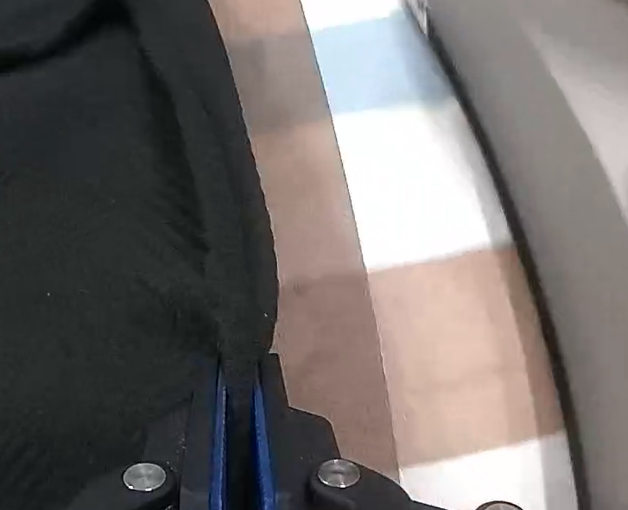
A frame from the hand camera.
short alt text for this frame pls Wrist view of gripper, dark fabric and checked surface
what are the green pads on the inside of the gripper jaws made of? The inner faces of the jaws are blue, not green, and the photo doesn't show what they're made of.
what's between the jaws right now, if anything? an edge of black fabric
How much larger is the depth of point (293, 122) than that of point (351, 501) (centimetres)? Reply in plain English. About 16 centimeters.
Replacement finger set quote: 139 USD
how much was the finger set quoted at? The replacement finger set was quoted at 139 USD.
